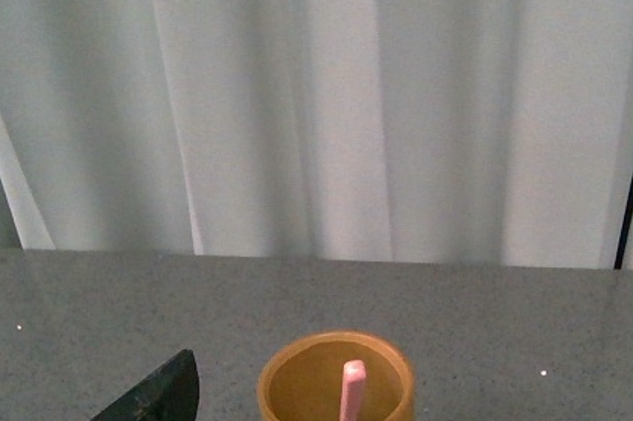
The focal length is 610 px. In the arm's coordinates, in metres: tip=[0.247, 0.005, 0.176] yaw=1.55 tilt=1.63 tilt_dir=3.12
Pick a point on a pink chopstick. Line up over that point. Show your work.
Pink chopstick: pixel (352, 397)
Going straight down, the gripper lands: below the image
Gap right in the image ≈ -0.024 m
Gap up in the image ≈ 0.101 m
Image right, in the arm's axes = (cos(yaw), sin(yaw)) = (cos(1.55), sin(1.55)) = (0.021, 1.000)
Image up, in the arm's axes = (-sin(yaw), cos(yaw)) = (-1.000, 0.021)
Move = gap right · image right + gap up · image up = -0.024 · (0.021, 1.000) + 0.101 · (-1.000, 0.021) = (-0.102, -0.022) m
Target = tip + move = (0.247, 0.005) + (-0.102, -0.022) = (0.145, -0.017) m
Distance to move = √((-0.102)² + (-0.022)²) = 0.104 m
Lined up already (within 0.02 m)? 0.104 ≥ 0.02, so no
